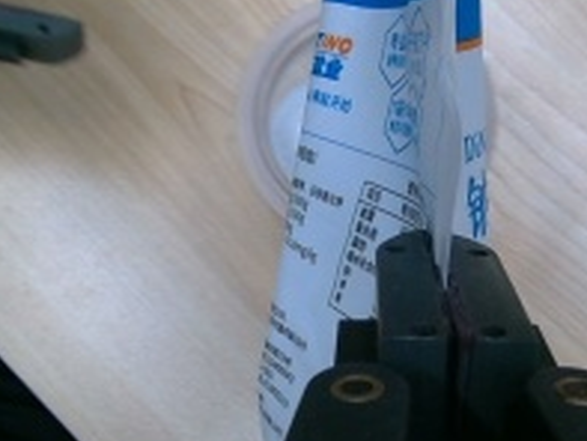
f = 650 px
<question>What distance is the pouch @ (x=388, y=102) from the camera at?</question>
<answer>12.8 cm.</answer>
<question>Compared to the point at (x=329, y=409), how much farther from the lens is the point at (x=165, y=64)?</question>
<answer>It's 23.8 cm farther away.</answer>
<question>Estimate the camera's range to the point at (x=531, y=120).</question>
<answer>Its depth is about 28.2 cm.</answer>
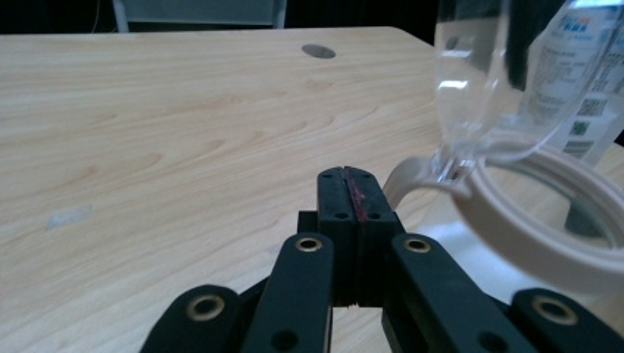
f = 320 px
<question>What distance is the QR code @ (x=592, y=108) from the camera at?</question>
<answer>26.6 cm.</answer>
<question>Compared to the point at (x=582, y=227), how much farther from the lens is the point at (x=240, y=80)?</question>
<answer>It's 19.7 cm farther away.</answer>
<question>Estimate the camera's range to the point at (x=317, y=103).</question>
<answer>Its depth is about 34.1 cm.</answer>
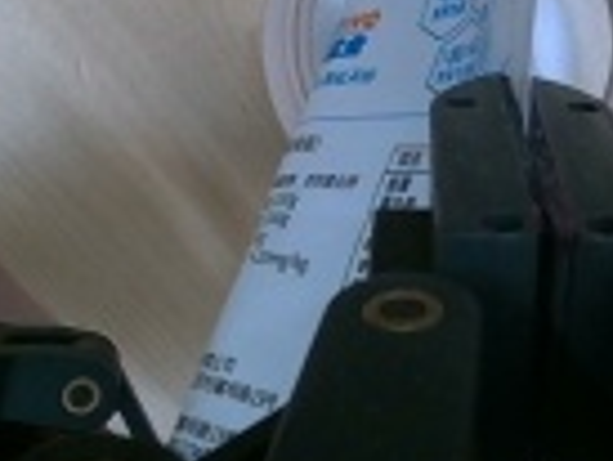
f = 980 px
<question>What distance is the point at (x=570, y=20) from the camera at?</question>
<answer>18.8 cm.</answer>
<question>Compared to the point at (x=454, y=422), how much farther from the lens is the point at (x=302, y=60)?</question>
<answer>It's 12.6 cm farther away.</answer>
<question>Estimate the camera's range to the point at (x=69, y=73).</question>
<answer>Its depth is about 28.3 cm.</answer>
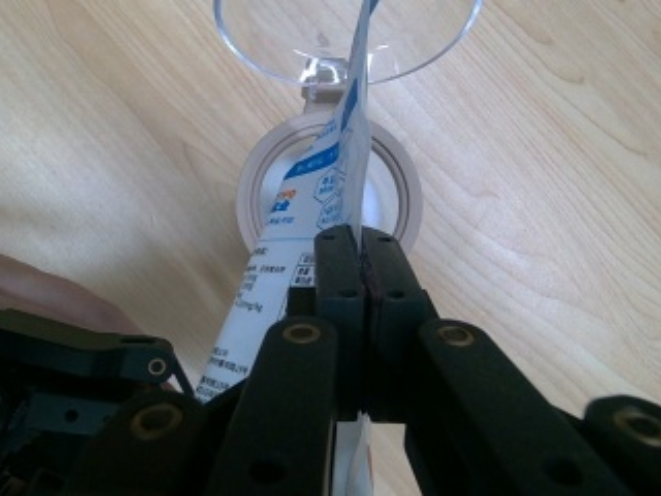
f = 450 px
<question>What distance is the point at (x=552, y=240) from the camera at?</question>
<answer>29.7 cm.</answer>
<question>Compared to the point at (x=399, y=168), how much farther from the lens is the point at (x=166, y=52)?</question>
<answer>It's 7.9 cm farther away.</answer>
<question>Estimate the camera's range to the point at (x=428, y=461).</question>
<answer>Its depth is about 7.2 cm.</answer>
